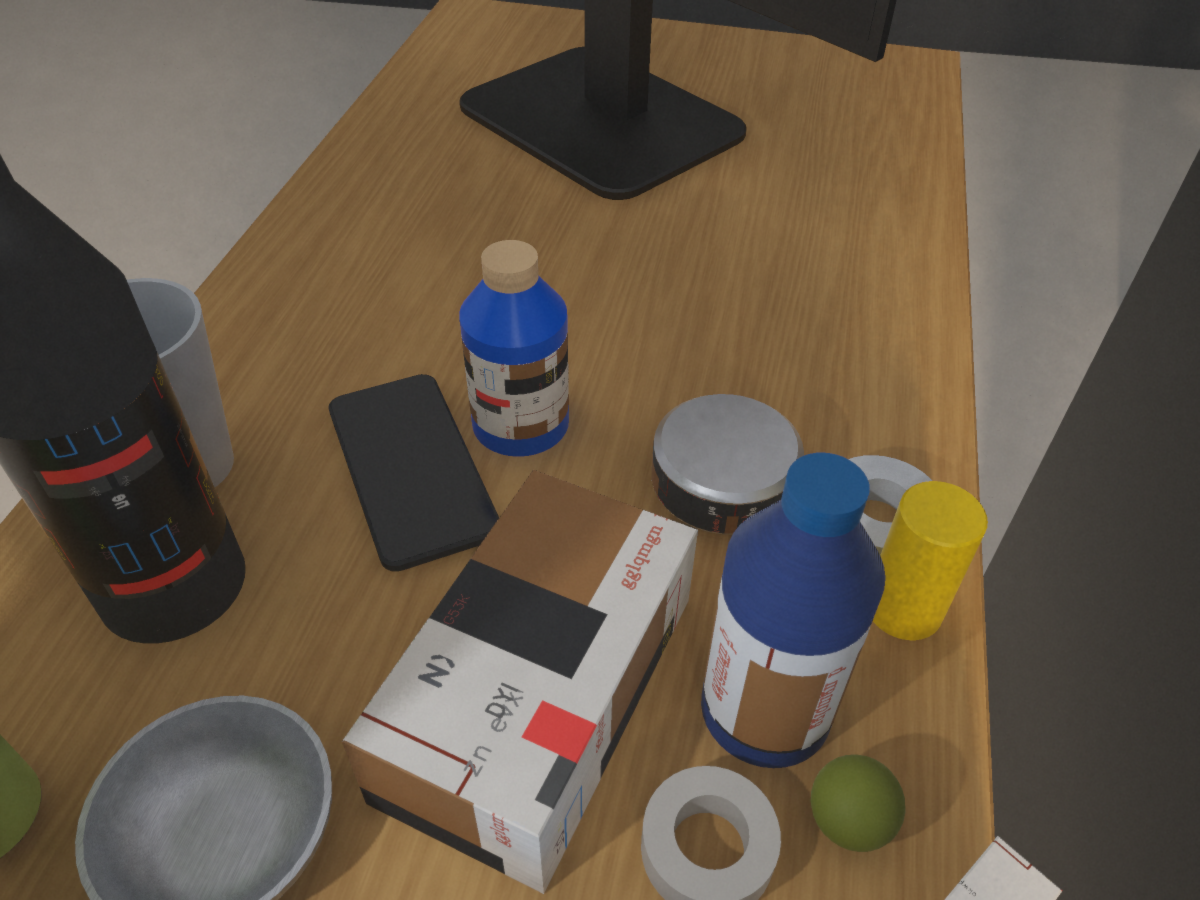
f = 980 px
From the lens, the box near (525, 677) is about 41.6 centimeters away.
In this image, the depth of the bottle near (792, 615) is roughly 37.0 centimeters.
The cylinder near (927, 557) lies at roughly 45.4 centimeters from the camera.
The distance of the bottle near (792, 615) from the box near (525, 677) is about 11.9 centimeters.
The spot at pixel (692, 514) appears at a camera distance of 54.0 centimeters.
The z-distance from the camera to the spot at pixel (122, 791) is 42.4 centimeters.
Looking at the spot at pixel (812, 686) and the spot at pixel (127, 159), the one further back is the spot at pixel (127, 159).
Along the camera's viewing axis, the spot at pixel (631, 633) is 43.2 centimeters out.
